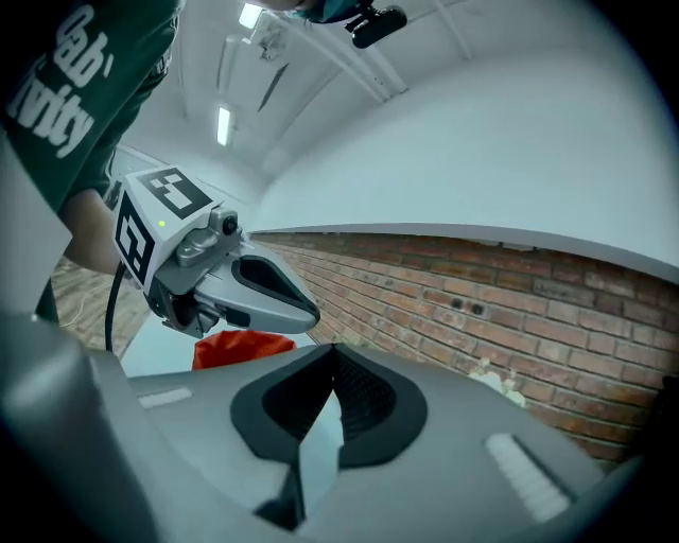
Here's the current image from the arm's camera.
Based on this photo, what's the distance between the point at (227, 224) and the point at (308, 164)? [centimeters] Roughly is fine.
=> 211 centimeters
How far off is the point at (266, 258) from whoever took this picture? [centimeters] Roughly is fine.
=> 16 centimeters
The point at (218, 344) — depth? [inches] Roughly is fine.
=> 10 inches
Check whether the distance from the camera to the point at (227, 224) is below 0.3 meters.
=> yes
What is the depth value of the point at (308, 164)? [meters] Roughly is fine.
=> 1.80 meters
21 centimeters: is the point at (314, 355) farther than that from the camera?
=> no
